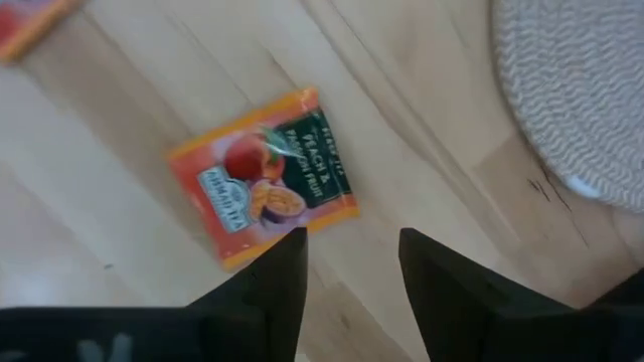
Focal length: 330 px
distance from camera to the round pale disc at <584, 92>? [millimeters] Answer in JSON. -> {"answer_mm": 152}
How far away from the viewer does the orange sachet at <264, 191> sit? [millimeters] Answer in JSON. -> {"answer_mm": 158}
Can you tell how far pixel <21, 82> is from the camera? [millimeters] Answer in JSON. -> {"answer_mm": 147}
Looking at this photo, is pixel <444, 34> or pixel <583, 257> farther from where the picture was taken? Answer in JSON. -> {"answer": "pixel <583, 257>"}
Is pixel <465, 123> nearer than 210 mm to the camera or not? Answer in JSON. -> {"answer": true}
